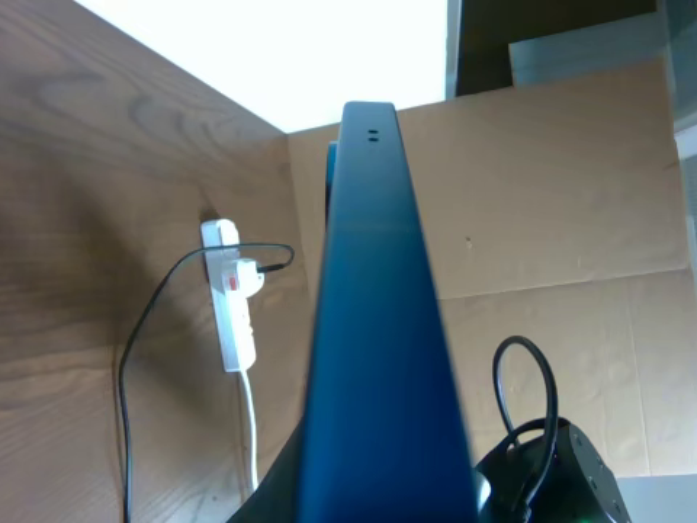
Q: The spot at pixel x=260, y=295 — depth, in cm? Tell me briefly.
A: Along the camera's viewing axis, the spot at pixel x=260, y=295 is 81.1 centimeters out.
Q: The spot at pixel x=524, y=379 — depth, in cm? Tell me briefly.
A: Along the camera's viewing axis, the spot at pixel x=524, y=379 is 97.0 centimeters out.
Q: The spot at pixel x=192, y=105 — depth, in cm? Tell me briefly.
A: Along the camera's viewing axis, the spot at pixel x=192, y=105 is 66.8 centimeters out.
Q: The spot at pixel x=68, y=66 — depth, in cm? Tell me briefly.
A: Along the camera's viewing axis, the spot at pixel x=68, y=66 is 44.7 centimeters out.
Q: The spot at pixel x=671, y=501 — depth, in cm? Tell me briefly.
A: Along the camera's viewing axis, the spot at pixel x=671, y=501 is 317.1 centimeters out.
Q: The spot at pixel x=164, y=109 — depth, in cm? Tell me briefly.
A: Along the camera's viewing axis, the spot at pixel x=164, y=109 is 59.9 centimeters out.
